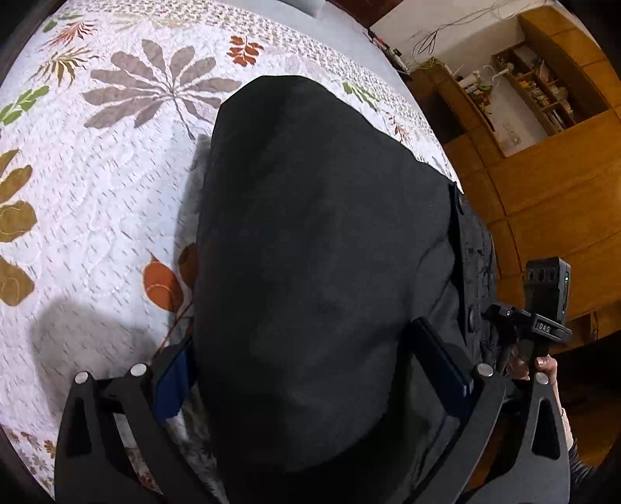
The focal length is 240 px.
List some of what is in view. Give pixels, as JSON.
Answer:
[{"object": "floral quilt", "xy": [97, 194]}]

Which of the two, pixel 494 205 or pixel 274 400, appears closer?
pixel 274 400

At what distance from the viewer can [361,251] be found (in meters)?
0.10

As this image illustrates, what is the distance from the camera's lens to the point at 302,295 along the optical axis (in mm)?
84

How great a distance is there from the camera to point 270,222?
0.296 feet

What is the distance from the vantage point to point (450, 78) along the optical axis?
51.98 inches

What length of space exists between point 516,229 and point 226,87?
1641 mm

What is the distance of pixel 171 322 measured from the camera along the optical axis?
0.11m

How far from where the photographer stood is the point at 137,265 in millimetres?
102

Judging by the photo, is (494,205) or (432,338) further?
(494,205)

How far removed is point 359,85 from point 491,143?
1.45 m

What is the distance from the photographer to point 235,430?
2.80 inches

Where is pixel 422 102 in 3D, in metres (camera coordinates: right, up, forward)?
(0.964, 1.332, 1.593)

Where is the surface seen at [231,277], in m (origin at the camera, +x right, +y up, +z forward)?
(-0.031, -0.008, 0.087)

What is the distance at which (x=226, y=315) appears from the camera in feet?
0.27

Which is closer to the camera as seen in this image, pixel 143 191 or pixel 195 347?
pixel 195 347

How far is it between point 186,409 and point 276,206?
11.2cm

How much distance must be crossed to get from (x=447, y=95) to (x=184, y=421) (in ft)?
7.33
